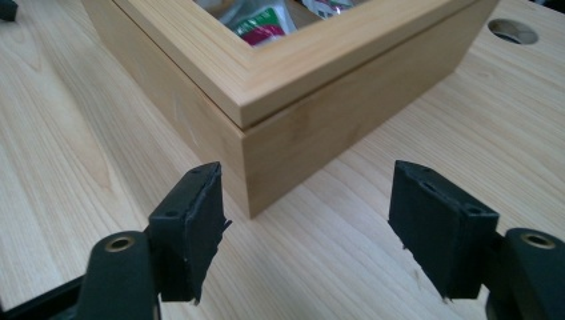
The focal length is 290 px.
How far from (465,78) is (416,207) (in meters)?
0.229

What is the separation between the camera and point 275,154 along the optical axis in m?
0.136

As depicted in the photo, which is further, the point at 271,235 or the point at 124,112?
the point at 124,112

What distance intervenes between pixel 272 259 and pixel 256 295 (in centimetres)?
2.0

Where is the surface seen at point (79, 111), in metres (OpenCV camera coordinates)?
(-0.149, -0.036, 0.212)

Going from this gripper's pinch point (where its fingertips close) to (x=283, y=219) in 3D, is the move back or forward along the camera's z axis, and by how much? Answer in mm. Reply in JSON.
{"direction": "forward", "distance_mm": 57}

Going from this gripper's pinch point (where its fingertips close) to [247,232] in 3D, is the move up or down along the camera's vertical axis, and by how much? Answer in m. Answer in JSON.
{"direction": "down", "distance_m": 0.035}

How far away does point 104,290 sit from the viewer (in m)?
0.051

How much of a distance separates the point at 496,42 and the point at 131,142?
1.147 ft

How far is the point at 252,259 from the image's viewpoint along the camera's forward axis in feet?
0.511

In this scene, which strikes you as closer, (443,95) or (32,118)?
(32,118)

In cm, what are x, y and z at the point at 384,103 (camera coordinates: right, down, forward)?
(6.8, -3.8, 19.2)

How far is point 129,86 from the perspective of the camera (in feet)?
0.753

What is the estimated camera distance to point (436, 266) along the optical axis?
76mm

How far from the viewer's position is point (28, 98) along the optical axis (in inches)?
8.55

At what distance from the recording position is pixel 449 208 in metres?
0.070

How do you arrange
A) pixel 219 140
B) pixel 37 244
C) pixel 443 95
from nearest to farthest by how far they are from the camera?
1. pixel 219 140
2. pixel 37 244
3. pixel 443 95

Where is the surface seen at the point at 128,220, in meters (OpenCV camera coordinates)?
(-0.088, 0.035, 0.165)

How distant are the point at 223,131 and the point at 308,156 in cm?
5.9

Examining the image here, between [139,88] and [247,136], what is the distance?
0.161 metres

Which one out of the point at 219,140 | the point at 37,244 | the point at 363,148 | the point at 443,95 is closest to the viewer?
the point at 219,140

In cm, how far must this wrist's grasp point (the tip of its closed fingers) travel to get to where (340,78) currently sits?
5.0

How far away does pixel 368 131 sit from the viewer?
20.7 cm

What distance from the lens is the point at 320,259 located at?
0.157 metres

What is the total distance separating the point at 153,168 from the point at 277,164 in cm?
9.1

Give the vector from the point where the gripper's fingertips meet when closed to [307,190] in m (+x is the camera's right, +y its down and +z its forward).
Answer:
(0.007, 0.012, 0.069)
